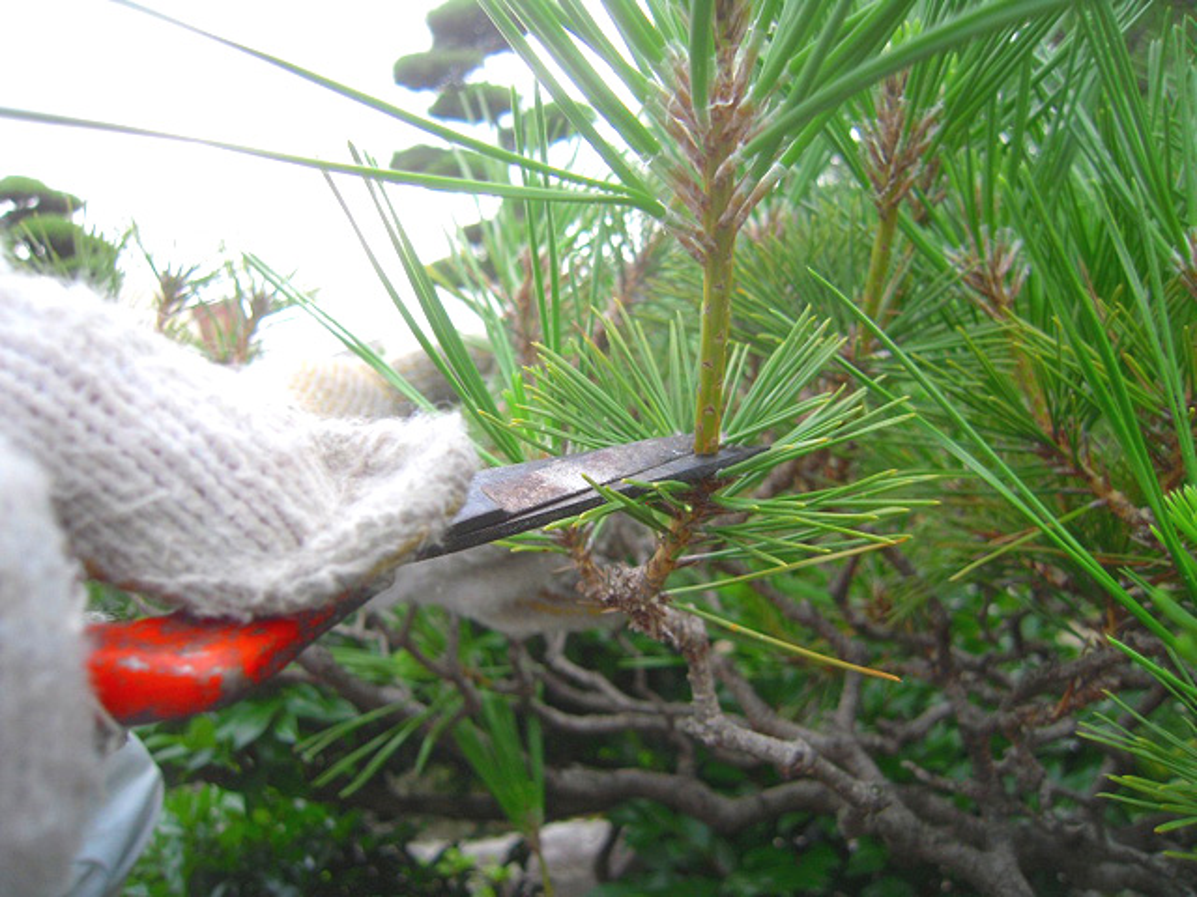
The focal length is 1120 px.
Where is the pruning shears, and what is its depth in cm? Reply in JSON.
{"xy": [268, 643], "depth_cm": 22.3}
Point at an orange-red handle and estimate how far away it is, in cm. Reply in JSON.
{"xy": [193, 660], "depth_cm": 21.5}
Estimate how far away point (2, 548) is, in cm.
17.4
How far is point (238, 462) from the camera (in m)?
0.227
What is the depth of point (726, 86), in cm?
25.6
